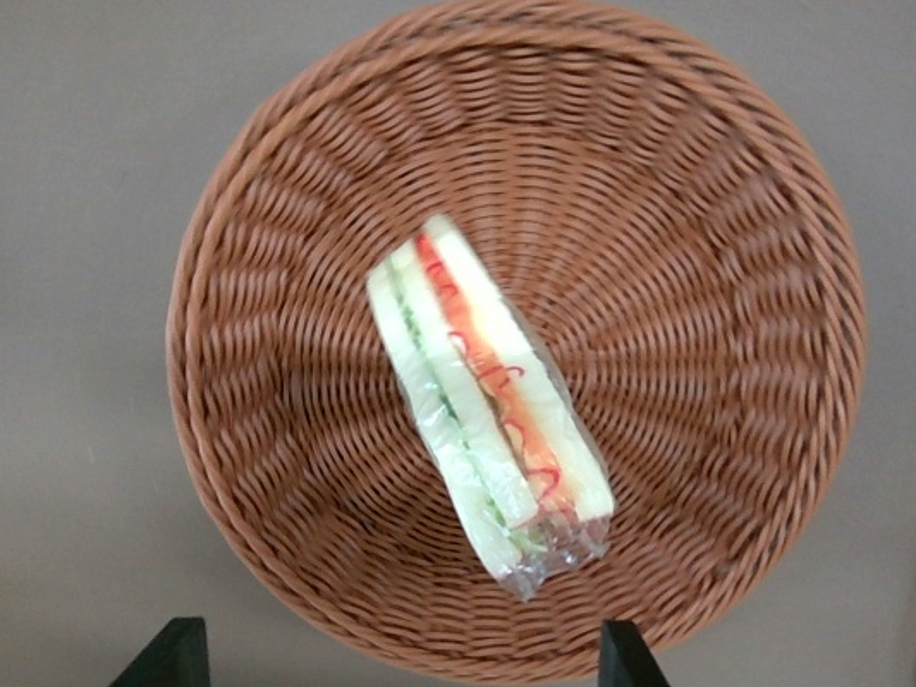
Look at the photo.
What vertical offset, in the gripper frame, lies between the basket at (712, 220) and the gripper's approach axis?
1: 12 cm down
2: 12 cm up
2
